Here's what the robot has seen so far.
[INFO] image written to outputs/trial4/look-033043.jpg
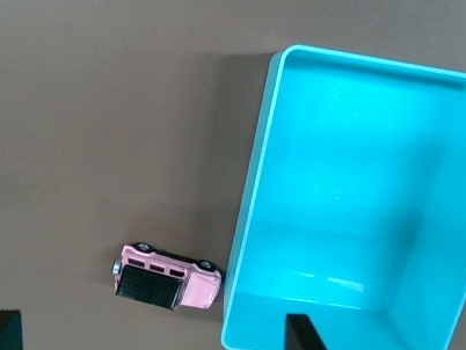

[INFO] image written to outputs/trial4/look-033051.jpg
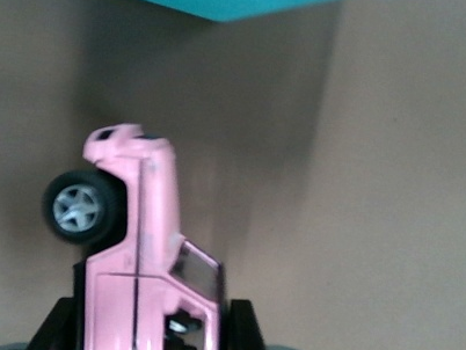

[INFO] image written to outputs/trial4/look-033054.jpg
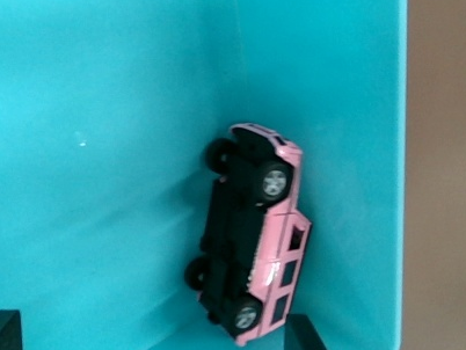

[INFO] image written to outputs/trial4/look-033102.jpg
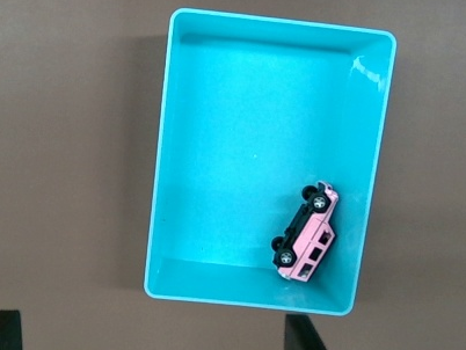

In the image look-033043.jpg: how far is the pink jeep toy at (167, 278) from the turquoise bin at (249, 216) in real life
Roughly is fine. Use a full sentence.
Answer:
Going straight from the turquoise bin at (249, 216) to the pink jeep toy at (167, 278) covers 16 cm.
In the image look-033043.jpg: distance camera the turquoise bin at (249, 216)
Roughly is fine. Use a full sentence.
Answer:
Relative to the camera, the turquoise bin at (249, 216) sits at a depth of 43 cm.
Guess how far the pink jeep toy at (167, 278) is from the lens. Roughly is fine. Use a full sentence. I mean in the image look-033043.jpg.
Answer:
In camera coordinates, the pink jeep toy at (167, 278) has a depth of 52 cm.
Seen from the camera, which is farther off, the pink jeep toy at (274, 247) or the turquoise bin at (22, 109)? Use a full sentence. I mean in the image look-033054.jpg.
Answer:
Out of the pink jeep toy at (274, 247) and the turquoise bin at (22, 109), the one further from the camera is the pink jeep toy.
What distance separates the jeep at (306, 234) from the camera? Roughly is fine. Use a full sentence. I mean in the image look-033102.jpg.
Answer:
The jeep at (306, 234) sits 57 cm from the camera.
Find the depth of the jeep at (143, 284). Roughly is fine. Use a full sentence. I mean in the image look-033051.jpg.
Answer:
The range from the camera to the jeep at (143, 284) is 12 cm.
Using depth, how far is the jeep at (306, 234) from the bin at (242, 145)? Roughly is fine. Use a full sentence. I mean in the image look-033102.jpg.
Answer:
As the crow flies, the jeep at (306, 234) to the bin at (242, 145) is 14 cm.
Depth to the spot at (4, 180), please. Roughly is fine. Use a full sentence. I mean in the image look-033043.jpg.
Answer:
Looking through the camera, the spot at (4, 180) is about 51 cm away.
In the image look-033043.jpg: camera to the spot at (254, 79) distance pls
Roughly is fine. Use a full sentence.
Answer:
Seen from the camera, the spot at (254, 79) lies at a depth of 50 cm.
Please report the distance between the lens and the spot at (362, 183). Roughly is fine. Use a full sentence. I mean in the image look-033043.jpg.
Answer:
From the lens, the spot at (362, 183) is about 55 cm away.
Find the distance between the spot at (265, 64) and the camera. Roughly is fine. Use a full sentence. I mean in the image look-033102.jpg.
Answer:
The estimated depth of the spot at (265, 64) from the camera is 58 cm.
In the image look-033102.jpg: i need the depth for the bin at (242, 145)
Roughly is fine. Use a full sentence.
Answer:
The distance between the lens and the bin at (242, 145) is 59 cm.
